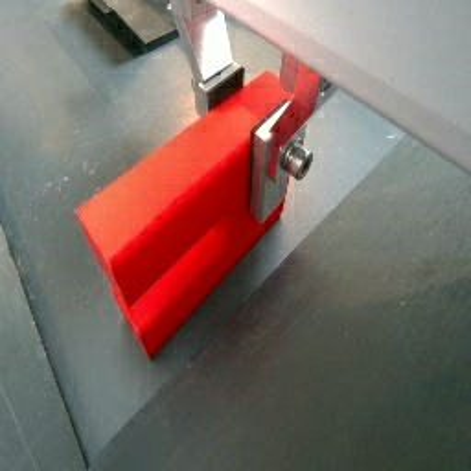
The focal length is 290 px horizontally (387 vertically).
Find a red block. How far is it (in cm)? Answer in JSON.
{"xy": [166, 232], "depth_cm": 10.9}
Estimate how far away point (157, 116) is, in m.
0.223
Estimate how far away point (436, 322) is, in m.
0.069
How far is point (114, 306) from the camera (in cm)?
14.9
